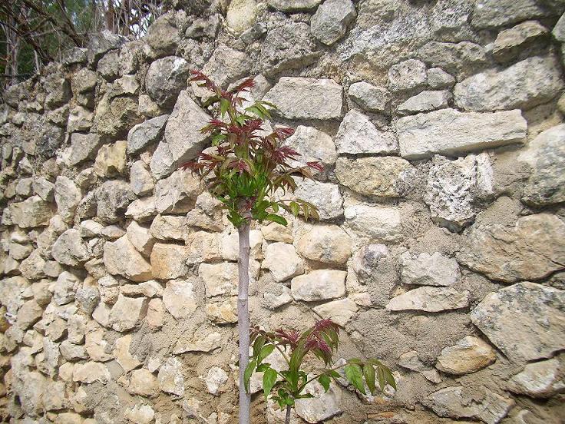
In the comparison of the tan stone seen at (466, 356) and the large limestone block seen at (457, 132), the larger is the large limestone block.
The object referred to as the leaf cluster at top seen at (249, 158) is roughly 0.47 metres long.
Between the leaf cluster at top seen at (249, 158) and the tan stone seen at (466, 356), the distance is 0.82 metres.
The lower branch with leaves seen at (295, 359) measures 0.37 metres across.
